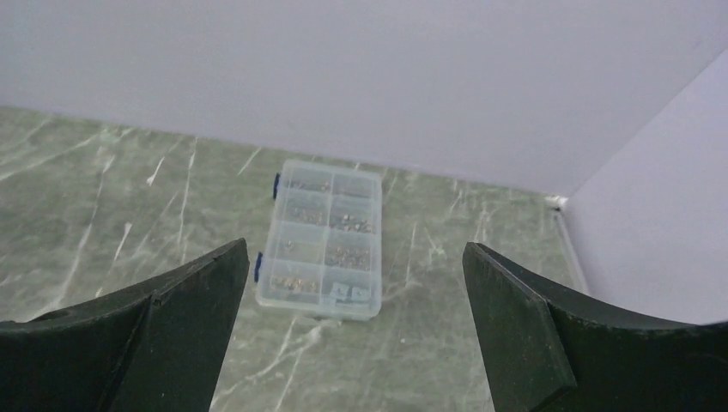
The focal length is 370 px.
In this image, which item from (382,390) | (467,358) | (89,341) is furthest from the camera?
(467,358)

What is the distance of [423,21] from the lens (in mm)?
410

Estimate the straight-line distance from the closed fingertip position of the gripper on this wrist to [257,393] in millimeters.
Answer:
297

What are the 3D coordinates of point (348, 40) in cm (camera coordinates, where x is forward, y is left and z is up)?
(42.9, 2.6, 18.9)

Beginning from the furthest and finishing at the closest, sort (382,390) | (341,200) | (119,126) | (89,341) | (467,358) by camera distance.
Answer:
(119,126) > (341,200) > (467,358) > (382,390) > (89,341)

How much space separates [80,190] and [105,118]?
0.124 metres

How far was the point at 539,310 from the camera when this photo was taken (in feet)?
0.275

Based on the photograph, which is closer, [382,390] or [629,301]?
[382,390]

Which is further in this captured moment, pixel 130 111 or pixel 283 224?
pixel 130 111

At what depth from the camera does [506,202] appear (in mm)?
605

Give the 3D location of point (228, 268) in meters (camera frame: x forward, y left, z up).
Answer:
(0.130, 0.050, -0.022)

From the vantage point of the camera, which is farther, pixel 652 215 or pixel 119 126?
pixel 119 126

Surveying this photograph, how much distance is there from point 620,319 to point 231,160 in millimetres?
531

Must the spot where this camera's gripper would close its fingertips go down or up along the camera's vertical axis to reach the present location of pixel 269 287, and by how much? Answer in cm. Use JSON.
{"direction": "down", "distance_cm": 6.9}

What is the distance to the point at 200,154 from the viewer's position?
0.526 meters

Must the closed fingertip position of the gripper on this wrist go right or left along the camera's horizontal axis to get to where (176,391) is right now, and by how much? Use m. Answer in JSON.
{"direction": "left", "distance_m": 0.044}

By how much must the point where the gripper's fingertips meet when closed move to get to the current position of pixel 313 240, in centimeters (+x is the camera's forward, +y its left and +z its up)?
(29.3, 6.2, -2.4)

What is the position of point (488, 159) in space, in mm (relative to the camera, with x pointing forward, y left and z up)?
(581, -183, 70)

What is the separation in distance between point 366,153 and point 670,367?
534 millimetres

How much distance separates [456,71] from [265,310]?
1.192ft

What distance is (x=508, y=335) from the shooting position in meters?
0.102

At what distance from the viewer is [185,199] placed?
478mm

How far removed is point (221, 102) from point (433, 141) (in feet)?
0.988

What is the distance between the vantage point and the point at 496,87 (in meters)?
0.475

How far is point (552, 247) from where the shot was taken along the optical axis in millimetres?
569

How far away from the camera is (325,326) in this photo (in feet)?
1.387

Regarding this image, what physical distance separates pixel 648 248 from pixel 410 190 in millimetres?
328
